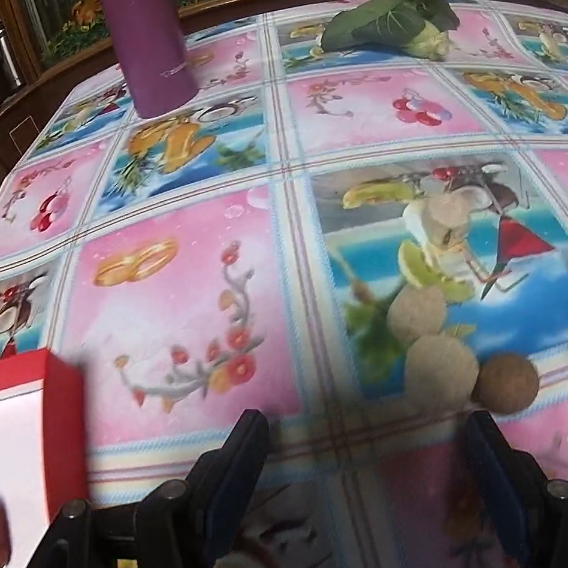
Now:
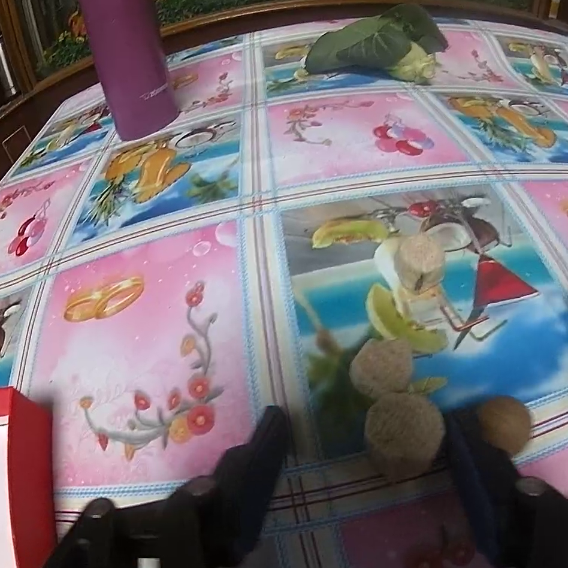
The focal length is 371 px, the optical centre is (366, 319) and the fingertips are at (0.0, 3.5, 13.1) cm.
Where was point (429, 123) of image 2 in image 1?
[446, 96]
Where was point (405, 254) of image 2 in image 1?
[433, 212]
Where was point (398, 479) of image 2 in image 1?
[437, 417]
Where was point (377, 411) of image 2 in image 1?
[414, 353]
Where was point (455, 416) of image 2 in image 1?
[486, 360]
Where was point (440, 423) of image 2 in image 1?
[474, 363]
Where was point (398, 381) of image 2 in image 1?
[433, 326]
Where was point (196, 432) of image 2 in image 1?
[236, 381]
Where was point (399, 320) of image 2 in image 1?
[429, 272]
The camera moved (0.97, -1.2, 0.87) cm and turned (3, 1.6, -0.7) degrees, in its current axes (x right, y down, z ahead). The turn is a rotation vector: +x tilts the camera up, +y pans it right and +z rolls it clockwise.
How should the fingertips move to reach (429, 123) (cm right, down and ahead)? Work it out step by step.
In image 1: (446, 96)
Lens distortion: too large to triangulate
Estimated depth ≈ 24.8 cm
Right of the camera ≈ 4.8 cm
Down from the camera ≈ -14.8 cm
Offset = (right, down, depth) - fingertips = (4.8, -14.8, 24.8) - (0.0, 3.5, 13.1) = (4.8, -18.3, 11.7) cm
Would the fingertips close on that exact spot? no
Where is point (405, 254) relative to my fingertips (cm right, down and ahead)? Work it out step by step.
In image 1: (433, 212)
Lens distortion: too large to triangulate
Estimated depth ≈ 15.4 cm
Right of the camera = (x - centre x) · depth / focal length = (405 - 366) · 15.4 / 371 = 1.6 cm
Down from the camera = (y - centre y) · depth / focal length = (254 - 319) · 15.4 / 371 = -2.7 cm
Offset = (right, down, depth) - fingertips = (1.6, -2.7, 15.4) - (0.0, 3.5, 13.1) = (1.6, -6.2, 2.3) cm
Would the fingertips close on that exact spot? no
